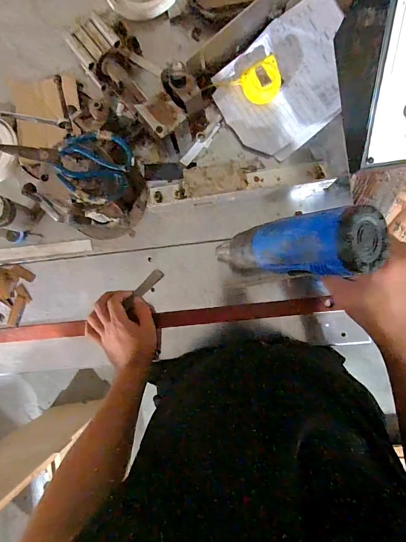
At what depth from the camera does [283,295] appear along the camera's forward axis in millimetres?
593

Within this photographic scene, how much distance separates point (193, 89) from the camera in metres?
0.535

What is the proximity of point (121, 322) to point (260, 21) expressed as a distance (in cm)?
60.5

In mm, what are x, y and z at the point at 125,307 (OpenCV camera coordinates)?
(-143, 67, 585)

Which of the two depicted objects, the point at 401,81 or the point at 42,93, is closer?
the point at 401,81

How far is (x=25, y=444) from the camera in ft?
4.487

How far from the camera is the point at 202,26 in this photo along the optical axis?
0.629 m

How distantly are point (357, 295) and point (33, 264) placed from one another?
58.8 cm

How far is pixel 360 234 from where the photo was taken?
1.036 feet

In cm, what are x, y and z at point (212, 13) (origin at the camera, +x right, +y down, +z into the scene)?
(1.9, -50.4, 62.2)

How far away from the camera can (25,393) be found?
4.761 feet

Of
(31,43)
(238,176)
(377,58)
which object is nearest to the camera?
(377,58)

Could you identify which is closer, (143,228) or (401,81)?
(401,81)

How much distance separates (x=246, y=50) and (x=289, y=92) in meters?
0.112

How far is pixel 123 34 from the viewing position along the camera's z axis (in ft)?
1.998

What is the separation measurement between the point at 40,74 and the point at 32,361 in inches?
22.69

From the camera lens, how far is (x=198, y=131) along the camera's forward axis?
618 millimetres

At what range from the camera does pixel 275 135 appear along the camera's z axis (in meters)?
0.608

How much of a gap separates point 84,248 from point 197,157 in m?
0.286

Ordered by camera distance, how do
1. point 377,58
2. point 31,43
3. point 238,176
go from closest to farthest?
1. point 377,58
2. point 238,176
3. point 31,43

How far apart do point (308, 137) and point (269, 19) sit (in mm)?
228

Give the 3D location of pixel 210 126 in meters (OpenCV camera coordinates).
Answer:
(0.014, -0.280, 0.617)
